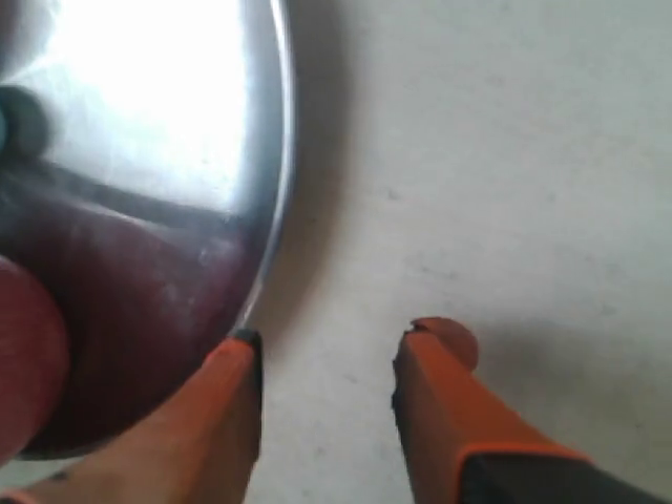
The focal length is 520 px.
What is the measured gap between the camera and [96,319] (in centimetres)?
18.8

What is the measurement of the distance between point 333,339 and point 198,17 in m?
0.109

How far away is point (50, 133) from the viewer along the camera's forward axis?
182mm

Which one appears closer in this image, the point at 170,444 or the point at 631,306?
the point at 170,444

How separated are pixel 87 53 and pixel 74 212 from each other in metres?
0.055

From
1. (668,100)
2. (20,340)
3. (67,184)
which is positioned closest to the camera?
(668,100)

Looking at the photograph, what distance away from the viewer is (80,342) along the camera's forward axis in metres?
0.190

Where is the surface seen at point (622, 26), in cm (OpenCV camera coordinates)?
(7.1, -5.0, 12.9)

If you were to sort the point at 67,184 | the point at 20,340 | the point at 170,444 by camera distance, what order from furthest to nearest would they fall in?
the point at 67,184 → the point at 20,340 → the point at 170,444

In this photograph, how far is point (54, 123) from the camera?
181 mm

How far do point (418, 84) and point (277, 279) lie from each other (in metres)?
0.076

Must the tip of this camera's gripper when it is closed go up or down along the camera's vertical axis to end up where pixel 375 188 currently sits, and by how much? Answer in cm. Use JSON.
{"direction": "up", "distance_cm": 4.5}

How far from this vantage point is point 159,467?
0.214 feet

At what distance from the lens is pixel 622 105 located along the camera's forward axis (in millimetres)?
133

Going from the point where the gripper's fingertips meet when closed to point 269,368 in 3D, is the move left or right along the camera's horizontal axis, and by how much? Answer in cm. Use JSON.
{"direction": "left", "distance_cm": 2.2}

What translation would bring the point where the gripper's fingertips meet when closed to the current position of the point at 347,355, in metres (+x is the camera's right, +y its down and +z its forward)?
(0.005, 0.009, 0.051)

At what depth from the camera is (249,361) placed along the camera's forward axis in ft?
0.328

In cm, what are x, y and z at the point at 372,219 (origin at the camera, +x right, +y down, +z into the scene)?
(1.2, -0.3, 15.9)

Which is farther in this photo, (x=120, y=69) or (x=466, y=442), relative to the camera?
(x=120, y=69)

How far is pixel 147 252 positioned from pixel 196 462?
122 mm

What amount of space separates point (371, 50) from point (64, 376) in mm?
152

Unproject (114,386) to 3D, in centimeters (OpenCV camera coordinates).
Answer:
(-7.9, 5.7, 18.9)

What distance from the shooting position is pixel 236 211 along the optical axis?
0.546 feet

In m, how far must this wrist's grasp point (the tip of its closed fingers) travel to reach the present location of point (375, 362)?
0.051

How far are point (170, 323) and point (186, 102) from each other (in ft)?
0.245

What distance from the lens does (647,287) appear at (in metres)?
0.140

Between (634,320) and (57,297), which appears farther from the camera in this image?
(57,297)
